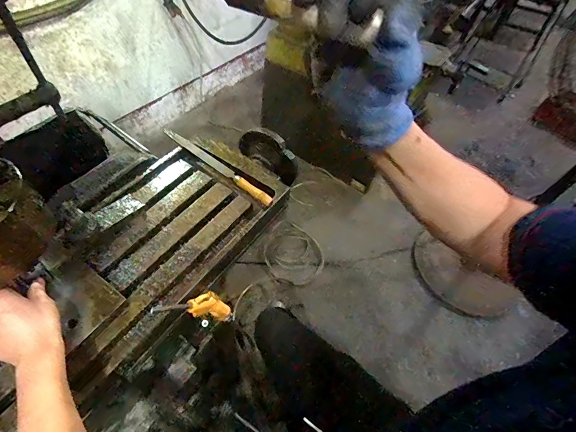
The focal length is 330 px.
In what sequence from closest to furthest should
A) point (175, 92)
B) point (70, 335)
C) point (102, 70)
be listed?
point (70, 335), point (102, 70), point (175, 92)

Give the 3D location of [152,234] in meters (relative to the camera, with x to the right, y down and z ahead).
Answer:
(-0.223, 0.031, 0.516)

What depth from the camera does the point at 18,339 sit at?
1.067ft

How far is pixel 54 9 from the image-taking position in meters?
1.206

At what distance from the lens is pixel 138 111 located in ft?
5.969

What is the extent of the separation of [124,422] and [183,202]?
366mm

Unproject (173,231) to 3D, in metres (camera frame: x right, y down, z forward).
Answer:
(-0.191, 0.026, 0.525)

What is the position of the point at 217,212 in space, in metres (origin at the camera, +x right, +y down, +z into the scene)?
(-0.126, -0.006, 0.569)

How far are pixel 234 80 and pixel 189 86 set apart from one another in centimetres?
52.8

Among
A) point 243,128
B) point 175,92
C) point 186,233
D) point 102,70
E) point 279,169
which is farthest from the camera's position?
point 243,128

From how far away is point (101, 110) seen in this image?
160.8cm

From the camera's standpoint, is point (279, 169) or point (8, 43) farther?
point (8, 43)

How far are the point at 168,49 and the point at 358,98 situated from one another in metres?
1.807

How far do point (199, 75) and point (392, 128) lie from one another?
1.988 meters

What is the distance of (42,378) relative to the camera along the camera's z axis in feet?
0.973

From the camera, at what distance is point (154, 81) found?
178.3 cm

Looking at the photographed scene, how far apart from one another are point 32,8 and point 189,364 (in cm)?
143.6

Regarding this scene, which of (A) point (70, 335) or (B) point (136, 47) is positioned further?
(B) point (136, 47)

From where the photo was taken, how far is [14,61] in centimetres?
117.1

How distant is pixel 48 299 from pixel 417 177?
0.439 metres

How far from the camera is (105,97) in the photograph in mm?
1583

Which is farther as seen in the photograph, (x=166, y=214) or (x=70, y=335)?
(x=166, y=214)

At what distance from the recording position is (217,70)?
2270 millimetres
